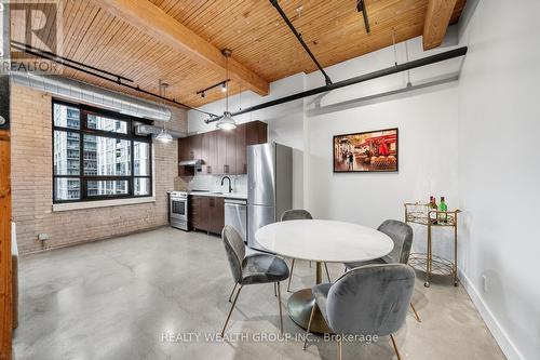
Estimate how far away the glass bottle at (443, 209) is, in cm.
270.7
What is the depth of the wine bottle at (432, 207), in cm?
271.6
